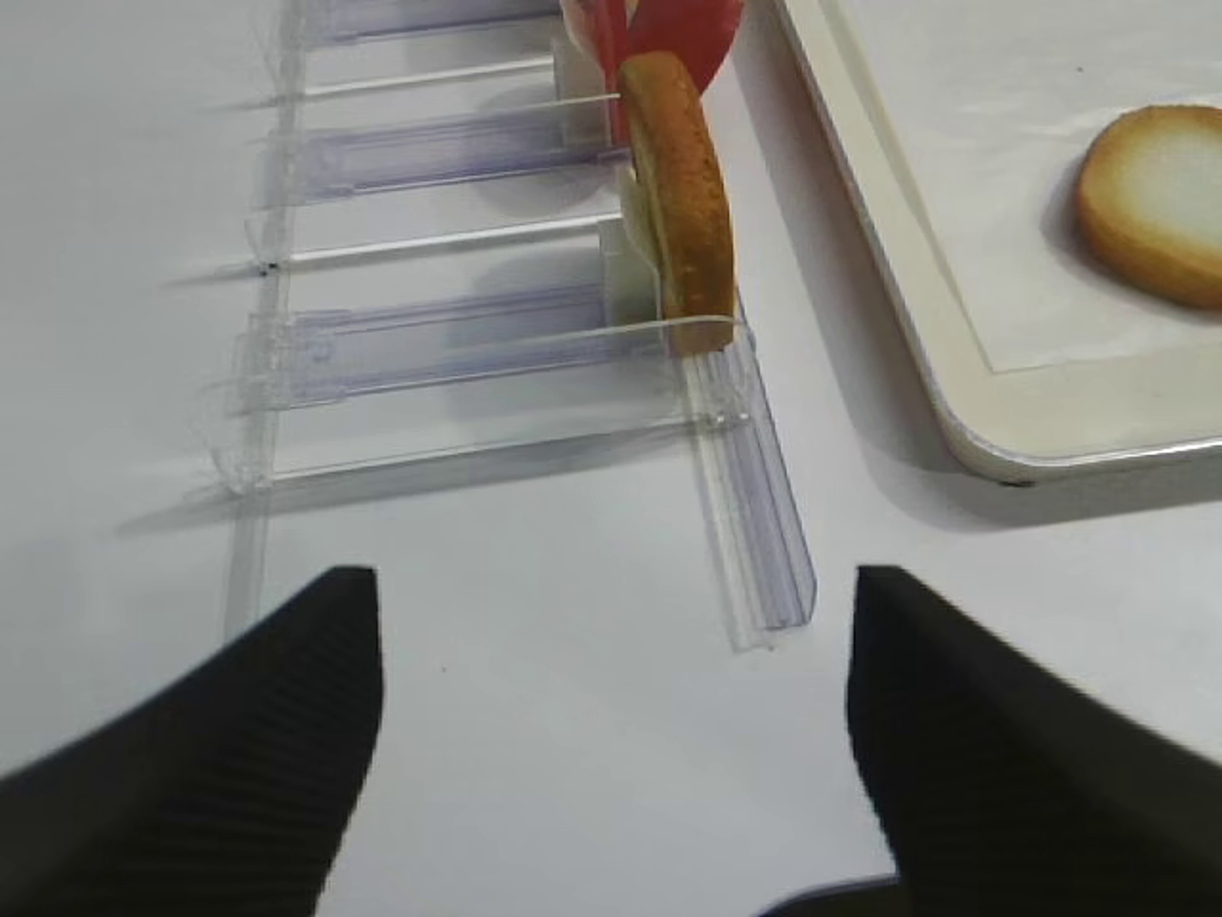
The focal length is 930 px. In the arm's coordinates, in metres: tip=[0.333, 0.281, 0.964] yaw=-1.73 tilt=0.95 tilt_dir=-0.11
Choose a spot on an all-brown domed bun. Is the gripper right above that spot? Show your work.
All-brown domed bun: pixel (678, 191)
Spot straight below the gripper: (653, 841)
Error right in the image ≈ 0.014 m
Error up in the image ≈ 0.159 m
Image right, in the arm's axes = (cos(yaw), sin(yaw)) = (cos(-1.73), sin(-1.73)) = (-0.159, -0.987)
Image up, in the arm's axes = (-sin(yaw), cos(yaw)) = (0.987, -0.159)
Move = error right × image right + error up × image up = 0.014 × (-0.159, -0.987) + 0.159 × (0.987, -0.159) = (0.155, -0.039) m
Target = tip + move = (0.333, 0.281) + (0.155, -0.039) = (0.488, 0.242) m
Length of the move = √(0.155² + (-0.039)²) = 0.160 m
Lined up (within 0.02 m)? 0.160 ≥ 0.02, so no
